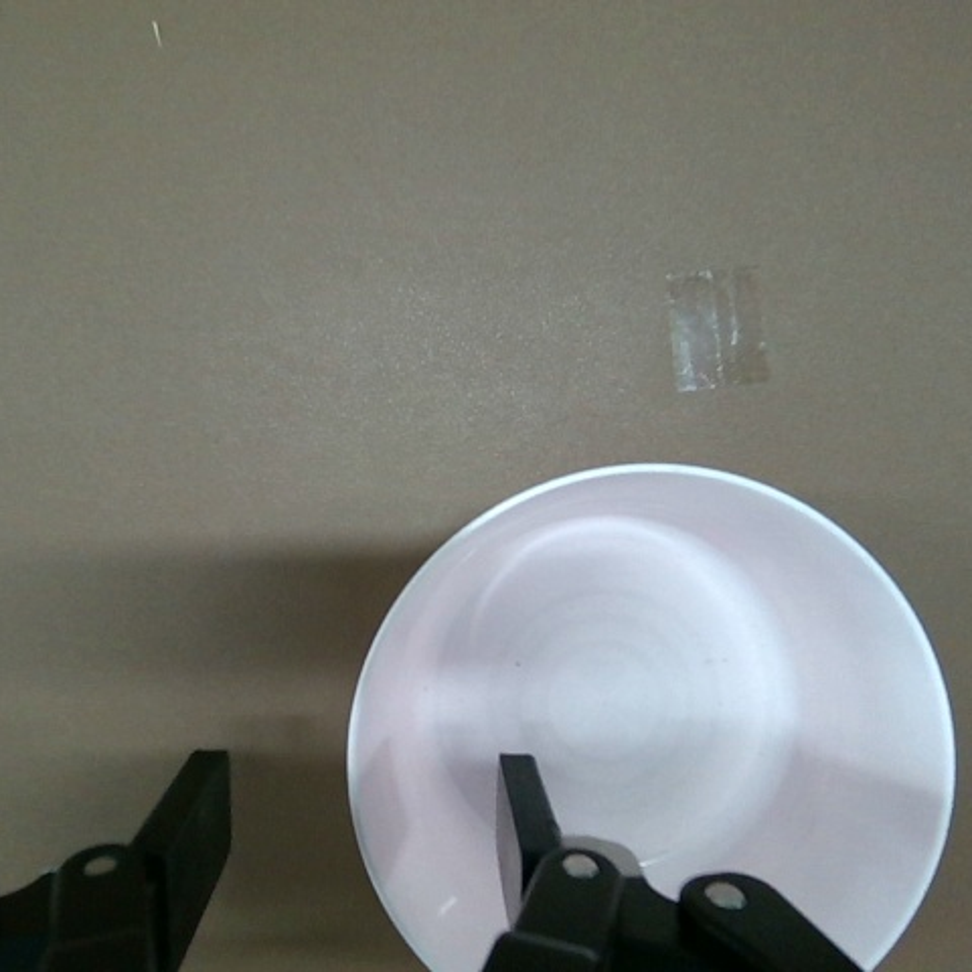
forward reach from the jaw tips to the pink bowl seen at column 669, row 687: 1.3 inches
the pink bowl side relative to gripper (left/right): right
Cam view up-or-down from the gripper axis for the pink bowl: up
